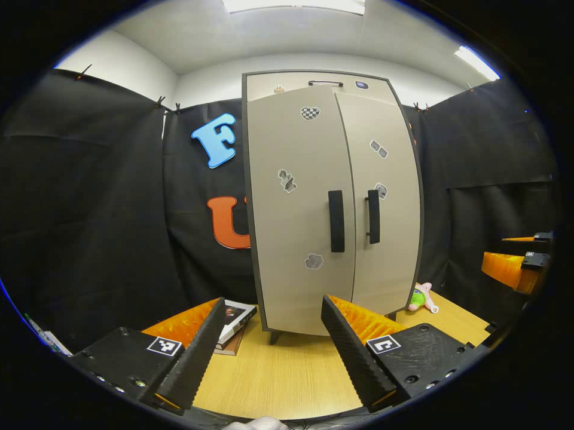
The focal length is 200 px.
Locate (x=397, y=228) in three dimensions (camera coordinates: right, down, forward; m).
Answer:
(0.294, 0.039, 0.444)

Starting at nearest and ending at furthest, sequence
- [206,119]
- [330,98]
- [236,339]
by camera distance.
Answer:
[330,98] → [236,339] → [206,119]

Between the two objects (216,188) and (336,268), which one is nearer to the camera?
(336,268)

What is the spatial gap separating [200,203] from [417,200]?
0.95m

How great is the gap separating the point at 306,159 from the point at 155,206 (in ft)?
2.68

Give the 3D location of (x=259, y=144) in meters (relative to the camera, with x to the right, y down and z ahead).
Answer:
(-0.067, -0.197, 0.440)

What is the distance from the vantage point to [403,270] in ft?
1.53

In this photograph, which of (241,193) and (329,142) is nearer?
(329,142)

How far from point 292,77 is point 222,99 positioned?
27.13 inches

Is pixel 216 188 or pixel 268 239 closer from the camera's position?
pixel 268 239

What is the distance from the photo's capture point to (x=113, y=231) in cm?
55.7

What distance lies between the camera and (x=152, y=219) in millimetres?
786

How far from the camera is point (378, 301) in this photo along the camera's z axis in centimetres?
46.2

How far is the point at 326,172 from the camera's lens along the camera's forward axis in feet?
1.36

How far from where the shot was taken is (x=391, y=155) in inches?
16.55

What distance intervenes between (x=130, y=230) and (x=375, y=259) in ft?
3.15

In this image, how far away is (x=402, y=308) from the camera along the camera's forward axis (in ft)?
1.62

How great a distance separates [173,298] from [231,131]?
3.648 ft

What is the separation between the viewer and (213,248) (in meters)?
0.94

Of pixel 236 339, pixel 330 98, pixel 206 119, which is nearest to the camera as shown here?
pixel 330 98

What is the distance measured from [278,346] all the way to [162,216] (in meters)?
0.89

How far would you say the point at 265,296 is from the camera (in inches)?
19.20

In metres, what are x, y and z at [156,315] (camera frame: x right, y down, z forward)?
(-0.677, 0.601, 0.693)
